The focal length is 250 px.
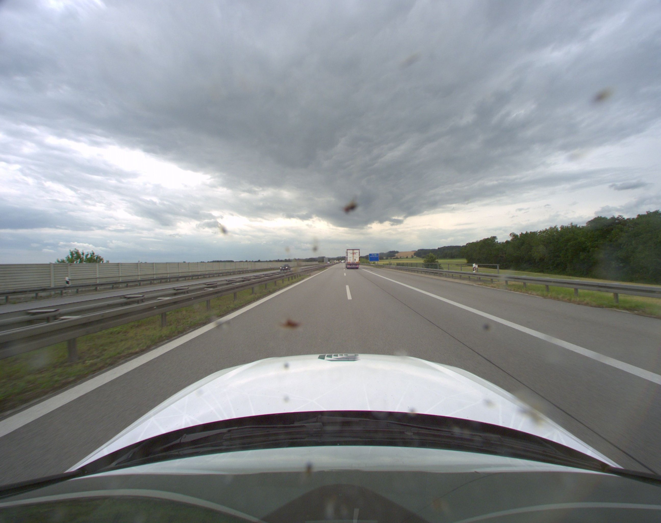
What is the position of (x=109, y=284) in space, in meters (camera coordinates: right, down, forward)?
(-17.91, 1.90, 19.63)

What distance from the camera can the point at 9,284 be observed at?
1498cm

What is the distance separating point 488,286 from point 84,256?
3461 centimetres

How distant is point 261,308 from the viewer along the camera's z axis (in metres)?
8.37

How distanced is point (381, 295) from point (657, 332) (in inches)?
300

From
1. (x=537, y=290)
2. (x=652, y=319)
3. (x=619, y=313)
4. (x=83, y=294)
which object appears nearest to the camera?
(x=652, y=319)

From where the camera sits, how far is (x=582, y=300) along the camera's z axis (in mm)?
8649

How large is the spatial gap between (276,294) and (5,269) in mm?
17238

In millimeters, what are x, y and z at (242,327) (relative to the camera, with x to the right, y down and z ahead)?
(-2208, 1582, 5916)

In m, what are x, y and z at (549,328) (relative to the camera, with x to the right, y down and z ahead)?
(4.78, 1.51, 5.52)

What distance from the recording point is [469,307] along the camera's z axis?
8087 millimetres

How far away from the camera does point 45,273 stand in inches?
653

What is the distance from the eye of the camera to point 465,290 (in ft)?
41.4

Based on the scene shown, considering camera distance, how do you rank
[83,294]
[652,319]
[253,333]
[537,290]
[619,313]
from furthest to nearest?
[83,294] > [537,290] > [619,313] > [652,319] > [253,333]

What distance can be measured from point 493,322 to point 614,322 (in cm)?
282

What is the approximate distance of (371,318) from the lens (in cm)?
656

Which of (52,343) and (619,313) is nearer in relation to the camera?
(52,343)

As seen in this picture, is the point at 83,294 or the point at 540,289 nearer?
the point at 540,289

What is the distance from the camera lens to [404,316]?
22.5 feet

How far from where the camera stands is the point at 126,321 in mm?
4499

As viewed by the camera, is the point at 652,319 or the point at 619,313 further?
the point at 619,313

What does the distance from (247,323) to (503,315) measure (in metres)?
6.95

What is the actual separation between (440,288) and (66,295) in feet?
79.8
